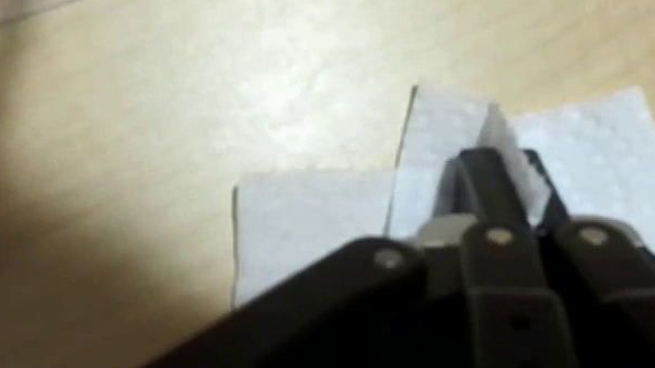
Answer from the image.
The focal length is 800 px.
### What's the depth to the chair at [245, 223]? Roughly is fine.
No chair in view, so I can't say.

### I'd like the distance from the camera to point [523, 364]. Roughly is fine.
Roughly 9 cm.

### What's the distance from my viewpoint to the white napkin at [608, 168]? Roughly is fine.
Somewhere near 18 cm.

